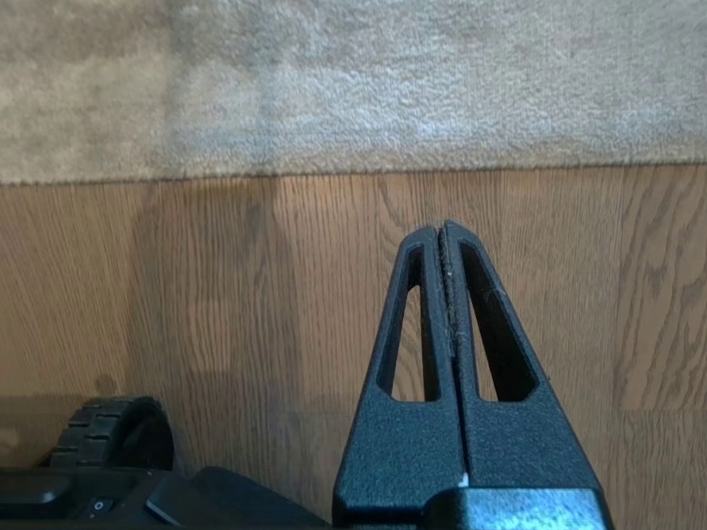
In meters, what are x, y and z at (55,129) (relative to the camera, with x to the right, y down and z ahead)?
(-0.312, -0.143, 0.563)

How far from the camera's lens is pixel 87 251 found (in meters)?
0.595

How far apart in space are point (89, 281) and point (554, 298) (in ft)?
1.696

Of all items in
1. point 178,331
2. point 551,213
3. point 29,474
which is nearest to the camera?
point 29,474

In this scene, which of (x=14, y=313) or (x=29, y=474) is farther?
(x=14, y=313)

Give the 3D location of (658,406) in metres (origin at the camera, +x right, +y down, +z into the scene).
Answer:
(0.336, 0.156, 0.532)

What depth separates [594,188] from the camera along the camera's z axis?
50.0 centimetres

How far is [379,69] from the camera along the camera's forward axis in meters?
0.506

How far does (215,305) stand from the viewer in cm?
58.8

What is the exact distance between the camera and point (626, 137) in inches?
18.97

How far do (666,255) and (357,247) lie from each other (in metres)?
0.325

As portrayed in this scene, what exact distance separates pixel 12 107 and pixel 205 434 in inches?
16.29

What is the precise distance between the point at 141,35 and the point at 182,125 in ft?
0.315

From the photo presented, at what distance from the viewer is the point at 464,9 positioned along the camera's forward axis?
19.02 inches

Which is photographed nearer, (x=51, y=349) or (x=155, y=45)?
(x=155, y=45)

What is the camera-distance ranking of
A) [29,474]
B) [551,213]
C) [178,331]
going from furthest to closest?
[178,331], [551,213], [29,474]

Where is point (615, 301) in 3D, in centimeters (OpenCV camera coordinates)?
(27.9, 3.9, 51.8)

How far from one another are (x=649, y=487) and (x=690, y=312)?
208mm

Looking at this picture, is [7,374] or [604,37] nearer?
[604,37]

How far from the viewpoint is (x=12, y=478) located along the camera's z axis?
1.400ft

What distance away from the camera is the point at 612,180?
496 mm

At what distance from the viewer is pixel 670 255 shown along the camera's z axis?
1.648 feet

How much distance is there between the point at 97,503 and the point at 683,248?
0.584 meters
